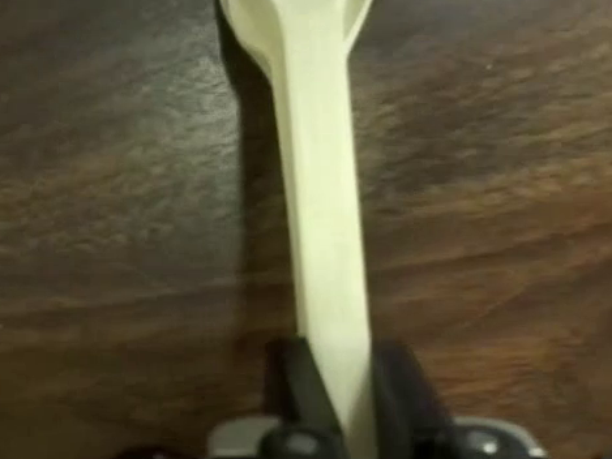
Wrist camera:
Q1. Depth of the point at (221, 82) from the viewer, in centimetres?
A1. 22.9 cm

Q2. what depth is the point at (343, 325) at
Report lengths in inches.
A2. 6.8 in

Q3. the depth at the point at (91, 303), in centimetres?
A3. 22.4 cm

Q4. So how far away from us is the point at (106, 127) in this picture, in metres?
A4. 0.225 m

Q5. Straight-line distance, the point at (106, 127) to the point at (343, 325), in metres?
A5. 0.086 m

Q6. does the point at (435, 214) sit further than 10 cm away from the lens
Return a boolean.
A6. True

